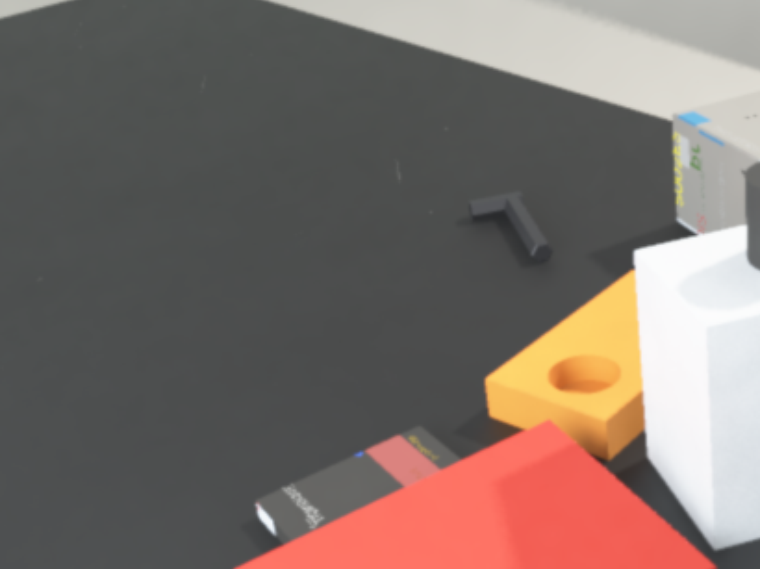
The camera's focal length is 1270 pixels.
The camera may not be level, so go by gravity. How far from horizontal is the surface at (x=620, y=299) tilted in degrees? 0
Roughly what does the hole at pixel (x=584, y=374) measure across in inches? 0.9
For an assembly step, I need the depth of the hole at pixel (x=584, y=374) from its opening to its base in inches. 0.4
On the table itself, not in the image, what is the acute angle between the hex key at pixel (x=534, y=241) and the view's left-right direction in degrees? 82
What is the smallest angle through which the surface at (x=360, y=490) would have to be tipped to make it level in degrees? 0
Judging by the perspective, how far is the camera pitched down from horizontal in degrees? 27
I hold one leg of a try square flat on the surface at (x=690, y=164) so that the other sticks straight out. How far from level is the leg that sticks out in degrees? 0
